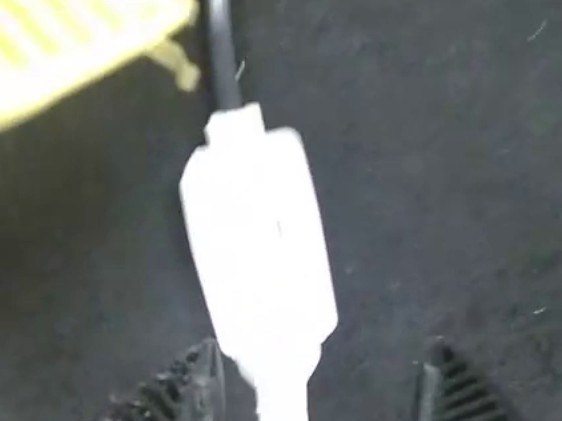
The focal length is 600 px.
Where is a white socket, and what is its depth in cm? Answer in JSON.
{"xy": [259, 271], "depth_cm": 13.3}
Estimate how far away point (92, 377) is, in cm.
17.4
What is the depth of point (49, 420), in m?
0.180
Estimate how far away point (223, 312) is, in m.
0.135
